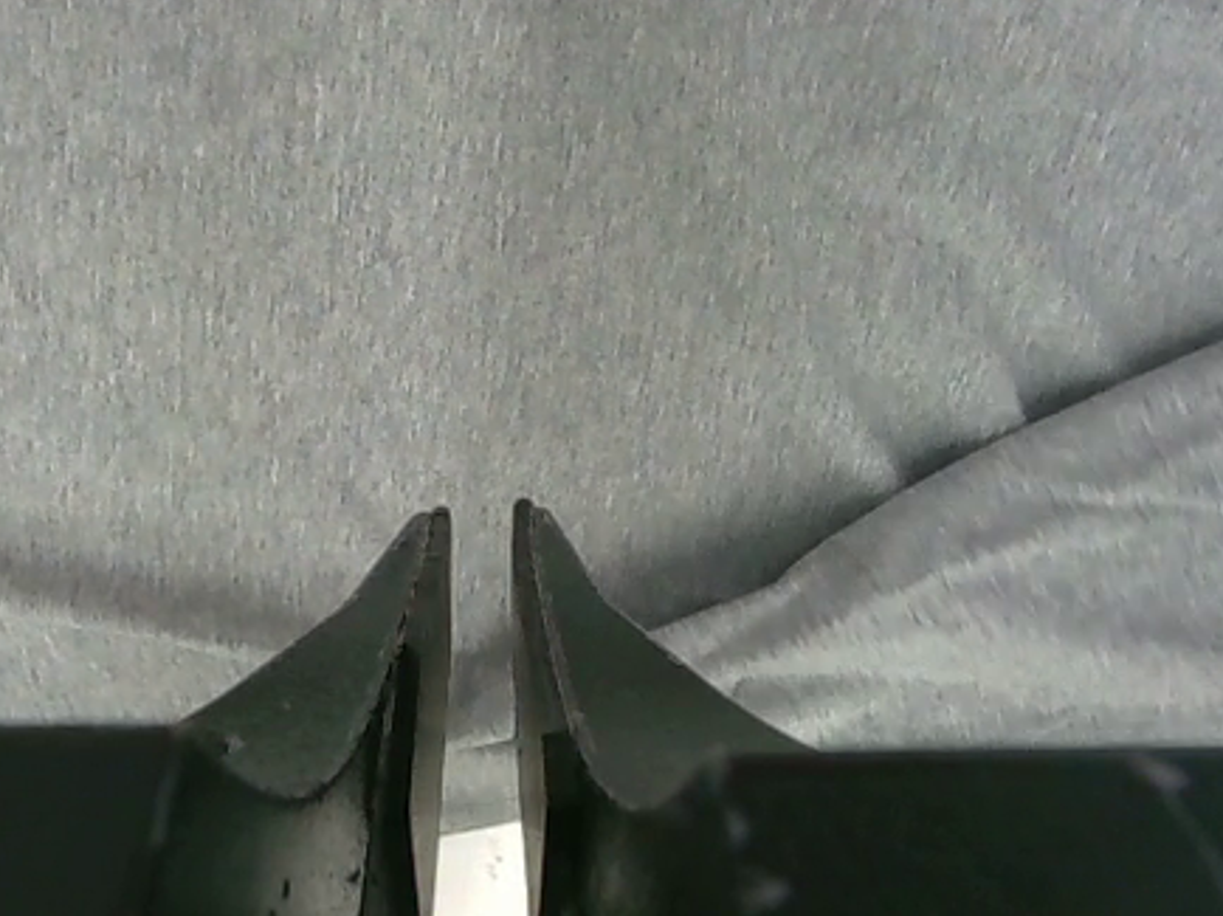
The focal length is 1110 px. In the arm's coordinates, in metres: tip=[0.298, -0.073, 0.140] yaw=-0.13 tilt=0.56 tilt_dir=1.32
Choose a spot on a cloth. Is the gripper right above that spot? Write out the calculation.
Cloth: pixel (294, 136)
Going straight down, the gripper lands at: (446, 303)
Error right in the picture ≈ -0.035 m
Error up in the picture ≈ 0.041 m
Picture right, in the arm's axes = (cos(yaw), sin(yaw)) = (cos(-0.13), sin(-0.13)) = (0.992, -0.130)
Picture up, in the arm's axes = (-sin(yaw), cos(yaw)) = (0.130, 0.992)
Move = error right × picture right + error up × picture up = -0.035 × (0.992, -0.130) + 0.041 × (0.130, 0.992) = (-0.029, 0.045) m
Target = tip + move = (0.298, -0.073) + (-0.029, 0.045) = (0.269, -0.028) m
Distance to move = √((-0.029)² + 0.045²) = 0.054 m
Lined up (within 0.02 m)? 0.054 ≥ 0.02, so no
